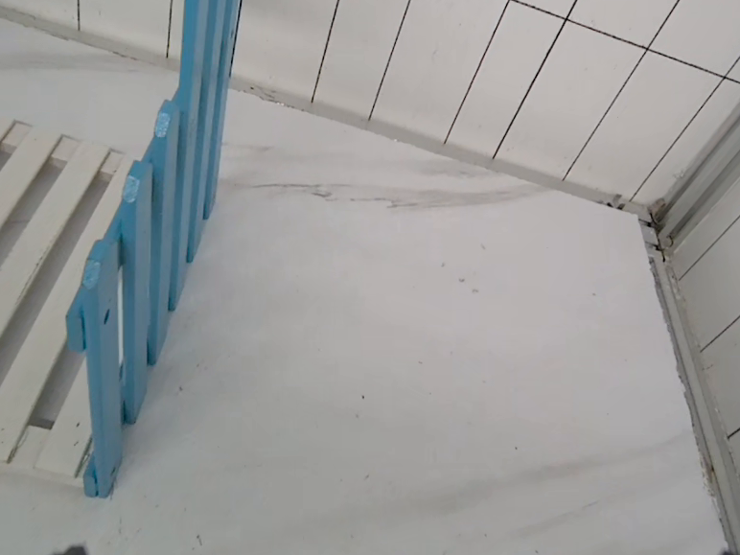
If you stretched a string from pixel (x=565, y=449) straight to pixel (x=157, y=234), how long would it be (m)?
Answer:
roughly 0.29 m
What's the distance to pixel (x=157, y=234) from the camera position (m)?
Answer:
0.30 m from the camera.
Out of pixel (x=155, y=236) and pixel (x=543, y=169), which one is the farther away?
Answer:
Pixel (x=543, y=169) sits farther back.
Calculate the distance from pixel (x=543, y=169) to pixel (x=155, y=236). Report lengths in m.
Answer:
Approximately 0.44 m.
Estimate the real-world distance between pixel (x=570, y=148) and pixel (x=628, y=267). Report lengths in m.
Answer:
0.13 m
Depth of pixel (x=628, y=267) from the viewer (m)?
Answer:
I'd estimate 0.56 m.
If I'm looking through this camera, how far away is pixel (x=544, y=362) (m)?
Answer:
0.47 m from the camera.
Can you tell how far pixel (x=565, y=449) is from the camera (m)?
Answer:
Maybe 0.43 m.
